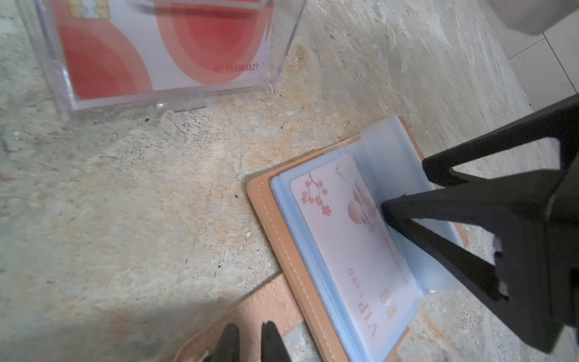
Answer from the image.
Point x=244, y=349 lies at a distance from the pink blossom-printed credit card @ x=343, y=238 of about 6.5 cm.
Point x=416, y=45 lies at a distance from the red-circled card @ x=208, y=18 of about 26.1 cm.
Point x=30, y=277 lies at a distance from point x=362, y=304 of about 12.7 cm.
